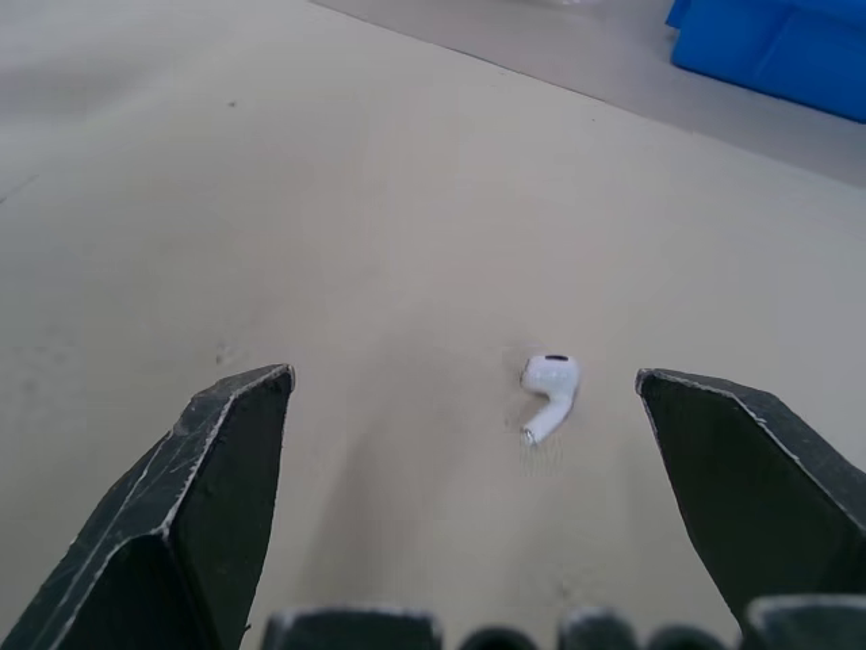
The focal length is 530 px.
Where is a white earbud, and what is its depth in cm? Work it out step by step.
Pixel: (551, 375)
Edges: (550, 355), (550, 434)
Apparent size = 434 - 355 = 79 px
Real size ≈ 2.3 cm
Depth = focal length · real size / apparent size = 530 · 2.3 / 79 = 15.4 cm
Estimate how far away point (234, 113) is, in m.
0.216
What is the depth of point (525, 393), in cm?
14.6
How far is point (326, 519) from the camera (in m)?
0.118
